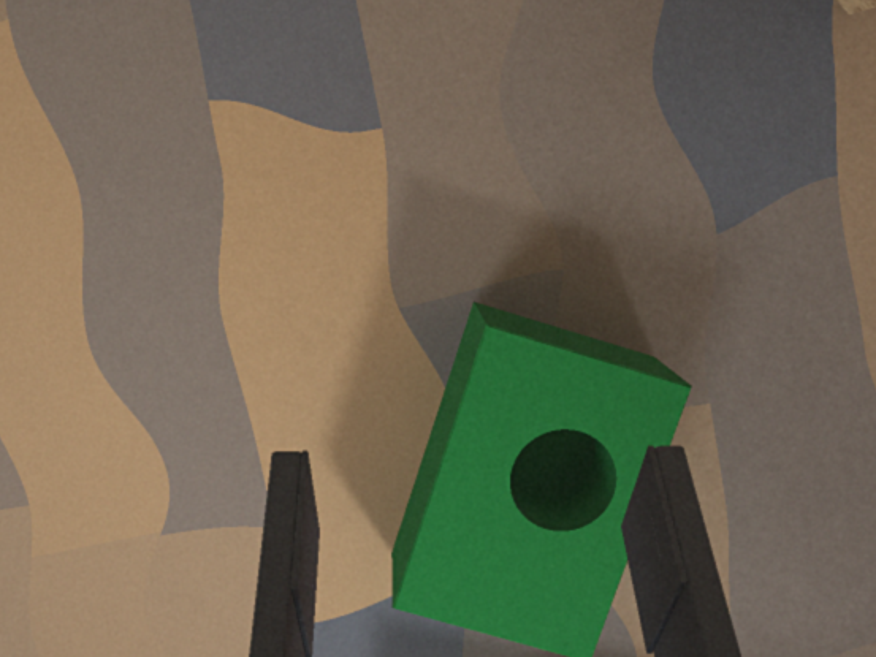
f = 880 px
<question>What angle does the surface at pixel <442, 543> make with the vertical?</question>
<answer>90°</answer>
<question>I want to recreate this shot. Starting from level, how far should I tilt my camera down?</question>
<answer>78°</answer>
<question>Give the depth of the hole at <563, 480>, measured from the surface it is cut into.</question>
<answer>2 cm</answer>
